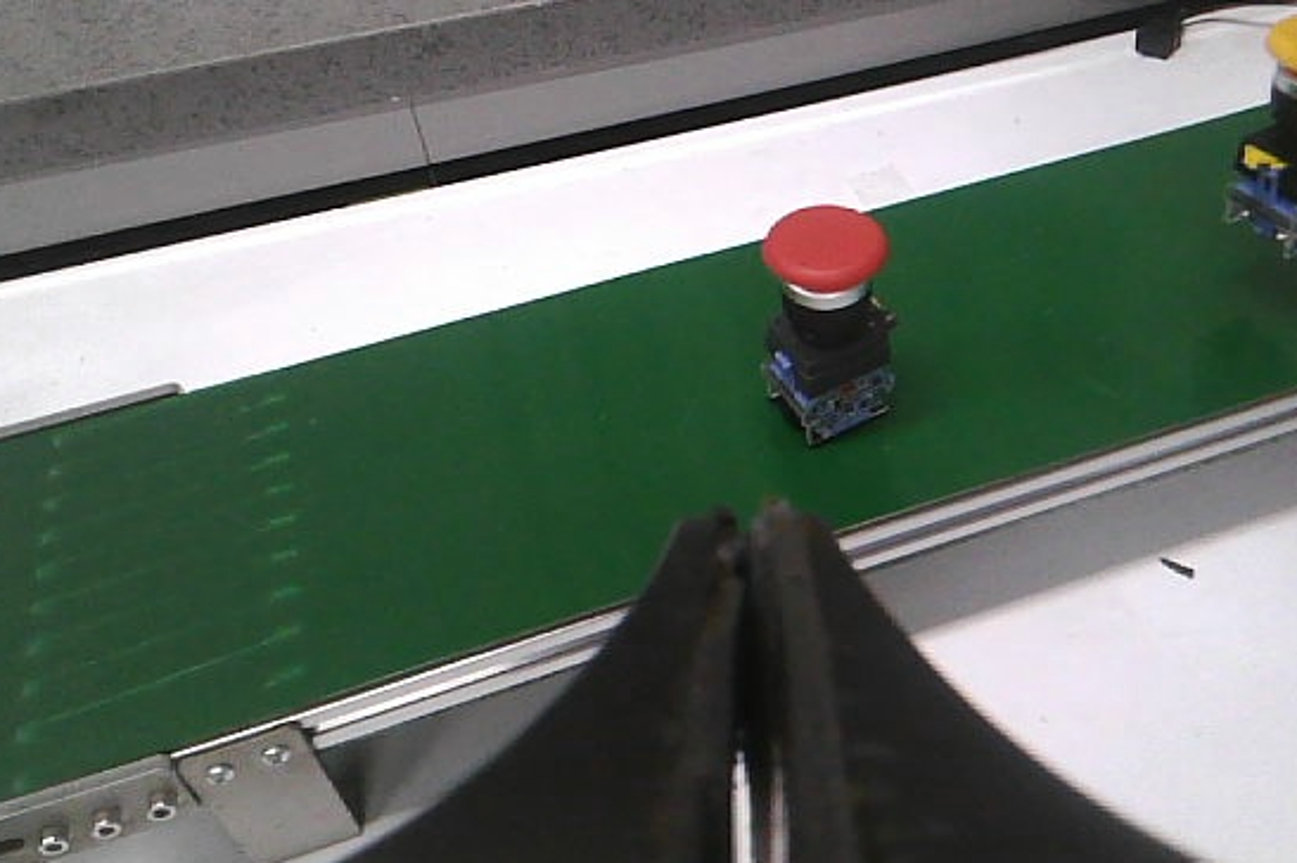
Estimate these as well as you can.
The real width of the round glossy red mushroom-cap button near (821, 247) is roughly 37 millimeters.
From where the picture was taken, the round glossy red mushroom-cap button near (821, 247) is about 348 millimeters away.
